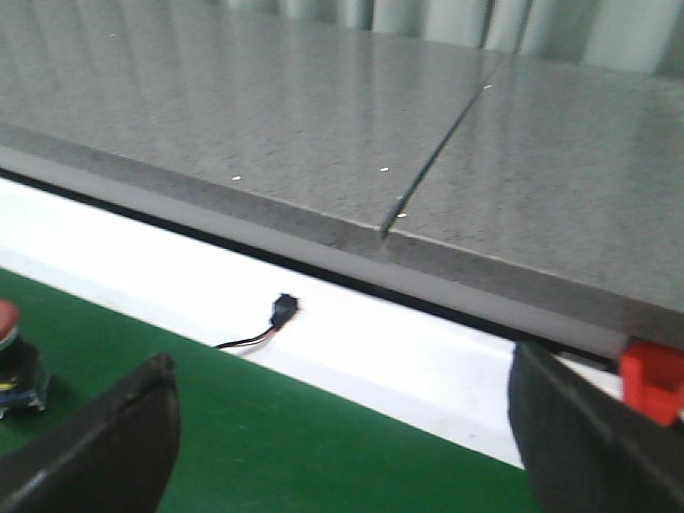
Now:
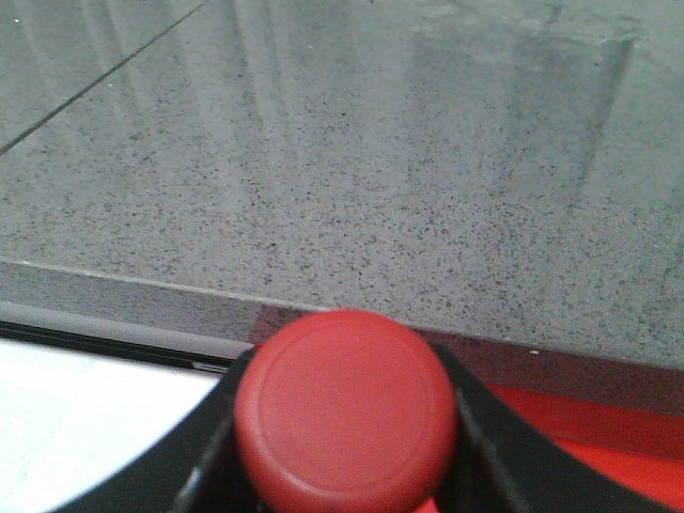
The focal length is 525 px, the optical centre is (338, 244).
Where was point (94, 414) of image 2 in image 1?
[499, 372]
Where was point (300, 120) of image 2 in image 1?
[634, 185]
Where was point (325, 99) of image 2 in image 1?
[646, 171]
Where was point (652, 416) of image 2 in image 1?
out of view
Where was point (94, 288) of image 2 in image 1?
[539, 282]
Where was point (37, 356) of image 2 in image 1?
[440, 325]
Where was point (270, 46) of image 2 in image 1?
[573, 121]
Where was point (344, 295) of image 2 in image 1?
out of view
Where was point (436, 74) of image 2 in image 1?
out of view
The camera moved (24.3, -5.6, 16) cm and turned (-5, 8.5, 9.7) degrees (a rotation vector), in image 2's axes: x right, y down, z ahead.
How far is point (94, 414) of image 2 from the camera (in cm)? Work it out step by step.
Match in image 1: (499, 372)
Lens distortion: small
Corrected for the turn = (499, 372) rotated by (5, -8.5, -9.7) degrees = (430, 300)
Parallax in x = 430 − 94 = 336 px
Pixels from centre = 430 − 338 = 92 px
Depth = (focal length × move right − pixels from centre × move ahead) ÷ parallax = (525 × 24.3 − 92 × 16) ÷ 336 = (12757.5 − 1472) ÷ 336 = 11285.5 ÷ 336 = 33.6 cm
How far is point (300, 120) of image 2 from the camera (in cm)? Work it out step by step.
Match in image 1: (634, 185)
Lens distortion: small
Corrected for the turn = (634, 185) rotated by (5, -8.5, -9.7) degrees = (526, 103)
Parallax in x = 526 − 300 = 226 px
Pixels from centre = 526 − 338 = 188 px
Depth = (focal length × move right − pixels from centre × move ahead) ÷ parallax = (525 × 24.3 − 188 × 16) ÷ 226 = (12757.5 − 3008) ÷ 226 = 9749.5 ÷ 226 = 43.1 cm
